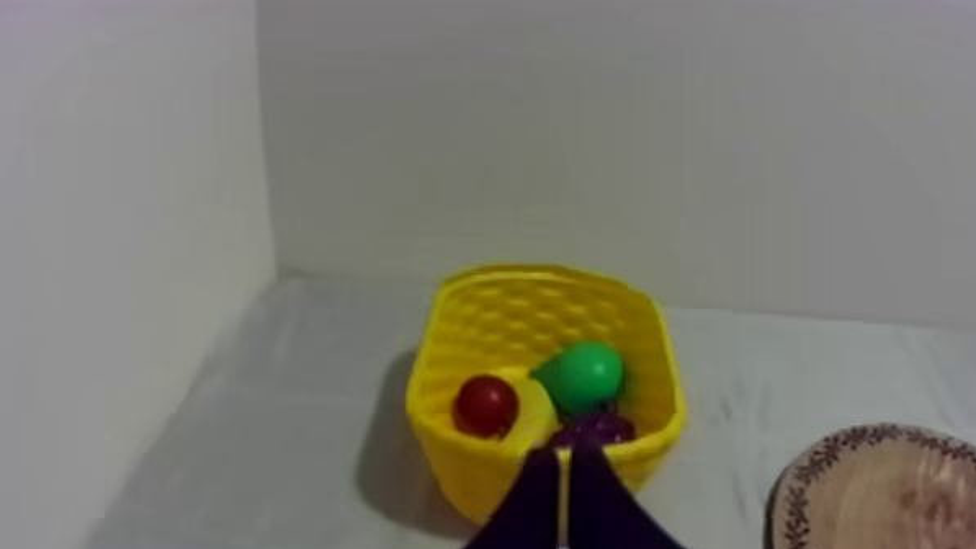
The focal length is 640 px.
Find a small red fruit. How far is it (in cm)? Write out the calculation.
Pixel: (486, 406)
Opposite edges: (455, 406), (517, 406)
Size in the image = 517 - 455 = 62 px
Actual size ≈ 4.8 cm
Depth = focal length × actual size / size in the image = 640 × 4.8 / 62 = 49.5 cm
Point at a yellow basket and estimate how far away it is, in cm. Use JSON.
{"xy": [512, 311], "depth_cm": 56.6}
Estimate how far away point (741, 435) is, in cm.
53.8
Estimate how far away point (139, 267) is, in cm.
43.7
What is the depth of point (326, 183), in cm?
67.0
